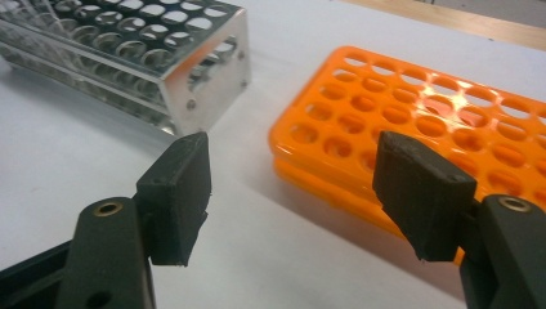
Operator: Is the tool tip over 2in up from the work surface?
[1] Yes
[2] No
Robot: [1]
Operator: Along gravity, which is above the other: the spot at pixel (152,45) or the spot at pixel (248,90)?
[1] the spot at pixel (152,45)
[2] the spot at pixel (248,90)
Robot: [1]
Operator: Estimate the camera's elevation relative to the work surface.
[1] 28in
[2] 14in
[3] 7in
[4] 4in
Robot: [3]
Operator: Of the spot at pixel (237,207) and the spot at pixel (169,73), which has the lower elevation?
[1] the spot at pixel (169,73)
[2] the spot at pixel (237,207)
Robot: [2]
